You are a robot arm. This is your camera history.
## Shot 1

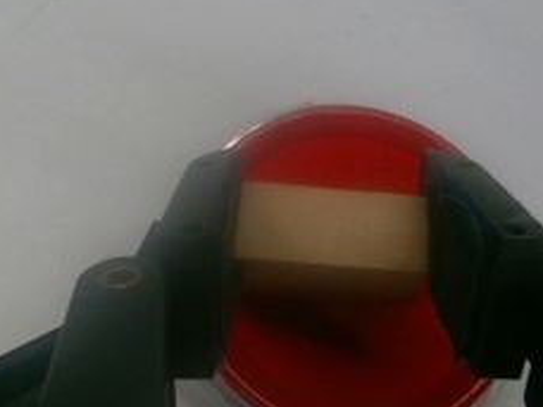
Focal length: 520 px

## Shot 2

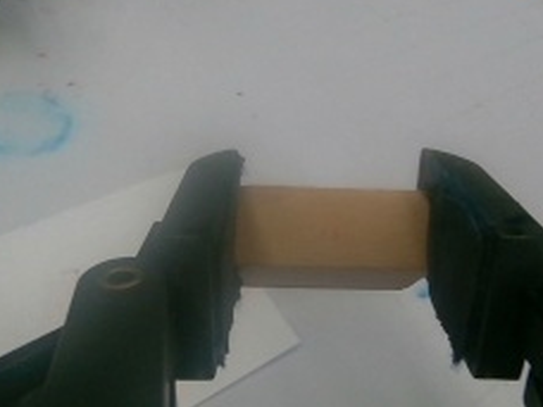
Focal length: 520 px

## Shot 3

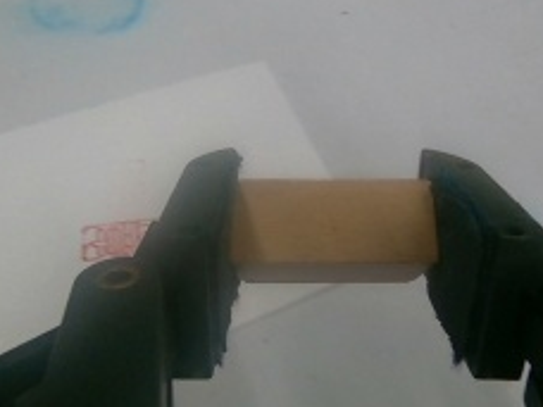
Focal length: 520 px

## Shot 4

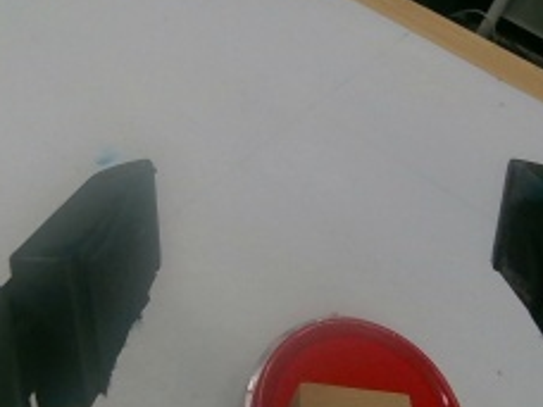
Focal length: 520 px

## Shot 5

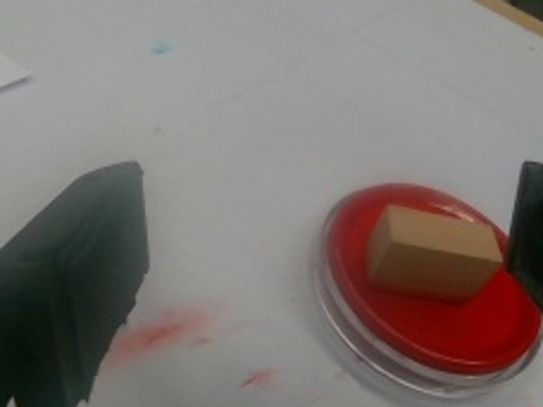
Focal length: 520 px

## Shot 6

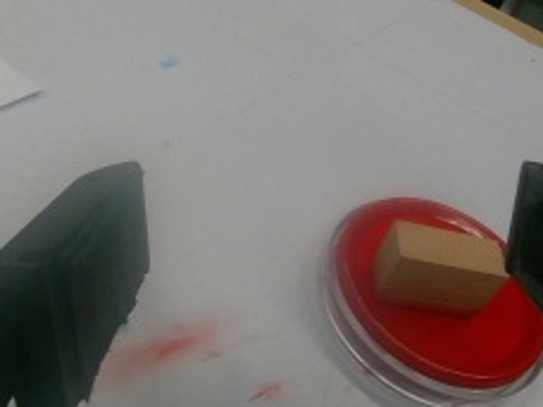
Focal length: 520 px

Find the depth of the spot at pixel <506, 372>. Around 15.6 centimeters
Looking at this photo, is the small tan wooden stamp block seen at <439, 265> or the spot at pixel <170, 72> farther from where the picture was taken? The spot at pixel <170, 72>
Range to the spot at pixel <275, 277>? Around 18.1 centimeters
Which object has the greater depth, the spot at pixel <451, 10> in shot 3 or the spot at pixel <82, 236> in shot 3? The spot at pixel <451, 10> in shot 3
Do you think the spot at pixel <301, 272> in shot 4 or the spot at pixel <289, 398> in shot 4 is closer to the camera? The spot at pixel <289, 398> in shot 4
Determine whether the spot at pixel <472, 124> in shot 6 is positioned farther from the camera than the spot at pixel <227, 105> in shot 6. Yes
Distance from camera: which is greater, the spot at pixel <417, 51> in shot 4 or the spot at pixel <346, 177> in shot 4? The spot at pixel <417, 51> in shot 4
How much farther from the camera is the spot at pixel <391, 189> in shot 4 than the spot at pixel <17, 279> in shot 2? 6.8 centimeters
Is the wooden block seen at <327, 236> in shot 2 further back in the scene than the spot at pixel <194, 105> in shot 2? No
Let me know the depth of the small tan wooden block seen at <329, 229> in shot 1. Around 8.6 centimeters
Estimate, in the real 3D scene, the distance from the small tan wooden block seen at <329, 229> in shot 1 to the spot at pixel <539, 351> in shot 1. Around 3.5 centimeters
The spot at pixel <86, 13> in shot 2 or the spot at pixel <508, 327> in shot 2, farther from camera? The spot at pixel <86, 13> in shot 2
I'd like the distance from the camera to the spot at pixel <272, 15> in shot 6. Around 31.4 centimeters
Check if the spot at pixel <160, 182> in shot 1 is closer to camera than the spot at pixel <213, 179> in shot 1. No
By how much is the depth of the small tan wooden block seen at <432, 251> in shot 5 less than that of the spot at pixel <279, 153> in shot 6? 7.8 centimeters
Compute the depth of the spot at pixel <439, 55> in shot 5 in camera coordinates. Around 31.9 centimeters
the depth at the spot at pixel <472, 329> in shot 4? Around 23.0 centimeters
